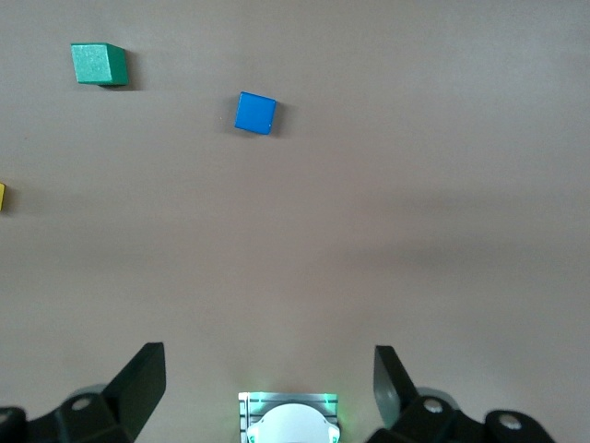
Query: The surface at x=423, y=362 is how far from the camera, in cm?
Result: I'd say 67.5 cm.
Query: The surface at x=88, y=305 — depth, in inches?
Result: Close to 25.0 in.
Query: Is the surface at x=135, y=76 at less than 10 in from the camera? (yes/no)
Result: No
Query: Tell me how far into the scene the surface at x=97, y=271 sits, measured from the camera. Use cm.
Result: Estimated at 61.6 cm.
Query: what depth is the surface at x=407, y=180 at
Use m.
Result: About 0.573 m from the camera.
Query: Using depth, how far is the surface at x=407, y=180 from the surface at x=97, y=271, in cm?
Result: My estimate is 54.7 cm.
